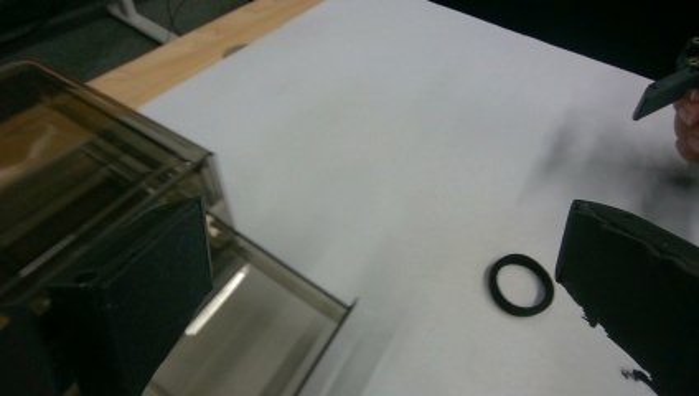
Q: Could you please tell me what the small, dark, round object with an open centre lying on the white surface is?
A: A black ring
Q: Work out how far the surface at (638, 71) is from the camera's viewpoint. Roughly is fine.
A: ~50 cm.
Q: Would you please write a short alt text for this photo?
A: Gripper view of a white tabletop with a black ring and a translucent container
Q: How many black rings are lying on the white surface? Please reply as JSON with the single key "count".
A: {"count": 1}
Q: distance from camera to the drawer located at (249, 330)? Roughly is fine.
A: ~22 cm.
